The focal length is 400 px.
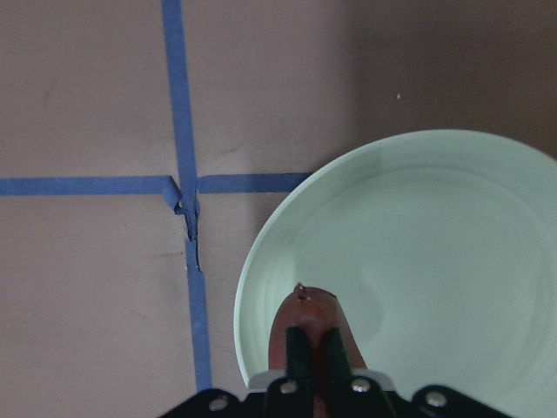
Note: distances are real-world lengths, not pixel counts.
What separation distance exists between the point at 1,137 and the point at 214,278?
140mm

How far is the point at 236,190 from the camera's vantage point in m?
0.222

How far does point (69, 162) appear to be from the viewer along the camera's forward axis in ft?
0.729

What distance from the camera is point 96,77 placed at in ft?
0.696

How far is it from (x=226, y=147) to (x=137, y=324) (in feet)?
0.390

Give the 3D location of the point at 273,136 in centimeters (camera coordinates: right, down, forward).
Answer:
(-0.4, -4.0, 21.5)

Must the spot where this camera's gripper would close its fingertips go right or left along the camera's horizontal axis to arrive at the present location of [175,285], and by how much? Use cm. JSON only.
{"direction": "left", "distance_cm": 7.4}

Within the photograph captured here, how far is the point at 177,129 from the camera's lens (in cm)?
21.6

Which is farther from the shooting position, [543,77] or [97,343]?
[97,343]

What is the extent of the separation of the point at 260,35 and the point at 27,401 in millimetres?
264

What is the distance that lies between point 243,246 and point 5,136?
14.3 centimetres

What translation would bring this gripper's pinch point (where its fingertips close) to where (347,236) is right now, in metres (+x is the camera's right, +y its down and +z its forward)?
(0.024, -0.043, 0.059)

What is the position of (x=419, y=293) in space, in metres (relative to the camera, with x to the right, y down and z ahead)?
(0.078, 0.046, 0.225)

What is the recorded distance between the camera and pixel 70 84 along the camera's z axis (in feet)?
0.701

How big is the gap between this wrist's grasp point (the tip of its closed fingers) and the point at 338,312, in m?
0.020

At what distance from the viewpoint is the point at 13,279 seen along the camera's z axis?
0.238 metres

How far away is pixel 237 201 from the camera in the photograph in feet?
0.732

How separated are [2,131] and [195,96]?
10.9cm

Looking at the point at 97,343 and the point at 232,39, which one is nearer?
the point at 232,39

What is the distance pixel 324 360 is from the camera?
0.136 m

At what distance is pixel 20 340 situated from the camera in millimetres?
246

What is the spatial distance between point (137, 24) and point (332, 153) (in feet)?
0.394

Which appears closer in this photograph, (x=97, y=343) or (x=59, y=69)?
(x=59, y=69)

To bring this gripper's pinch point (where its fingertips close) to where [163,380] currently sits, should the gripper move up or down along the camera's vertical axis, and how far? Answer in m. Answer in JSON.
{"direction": "down", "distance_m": 0.047}

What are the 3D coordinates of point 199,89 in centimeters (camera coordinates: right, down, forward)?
(-4.3, -6.4, 21.2)
